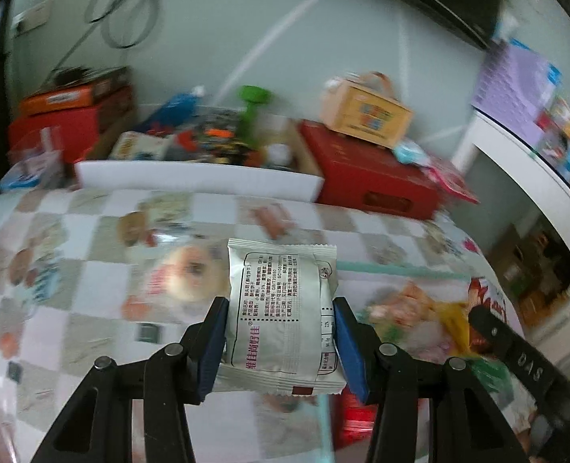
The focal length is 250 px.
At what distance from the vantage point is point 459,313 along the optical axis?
248 mm

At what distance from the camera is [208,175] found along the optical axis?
13.56 inches

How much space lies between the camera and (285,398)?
180mm

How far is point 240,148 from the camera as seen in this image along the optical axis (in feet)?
1.674

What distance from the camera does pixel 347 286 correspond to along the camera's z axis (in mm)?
287

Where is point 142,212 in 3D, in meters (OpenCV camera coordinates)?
(-0.181, -0.026, 0.276)

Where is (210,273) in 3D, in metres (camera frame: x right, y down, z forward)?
(-0.070, 0.039, 0.223)

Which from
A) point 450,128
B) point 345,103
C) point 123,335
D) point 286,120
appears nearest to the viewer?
point 123,335

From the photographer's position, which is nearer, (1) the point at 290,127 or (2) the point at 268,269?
(2) the point at 268,269

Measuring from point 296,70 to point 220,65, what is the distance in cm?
18.6

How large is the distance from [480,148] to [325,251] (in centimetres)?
79.2

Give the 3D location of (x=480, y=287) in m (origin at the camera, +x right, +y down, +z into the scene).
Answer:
(0.172, 0.047, 0.162)

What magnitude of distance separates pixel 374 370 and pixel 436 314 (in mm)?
257

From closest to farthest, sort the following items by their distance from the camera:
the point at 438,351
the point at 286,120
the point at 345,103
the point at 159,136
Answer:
the point at 438,351 → the point at 159,136 → the point at 345,103 → the point at 286,120

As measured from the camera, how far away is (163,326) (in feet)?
0.647

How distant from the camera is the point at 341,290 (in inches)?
11.08

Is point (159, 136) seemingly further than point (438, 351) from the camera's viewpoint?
Yes

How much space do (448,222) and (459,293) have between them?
0.346 m

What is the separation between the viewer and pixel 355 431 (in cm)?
14.4

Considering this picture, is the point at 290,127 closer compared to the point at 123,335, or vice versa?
the point at 123,335

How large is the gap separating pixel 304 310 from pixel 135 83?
2.171 feet

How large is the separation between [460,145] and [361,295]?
0.736m

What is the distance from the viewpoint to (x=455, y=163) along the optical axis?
2.230 feet
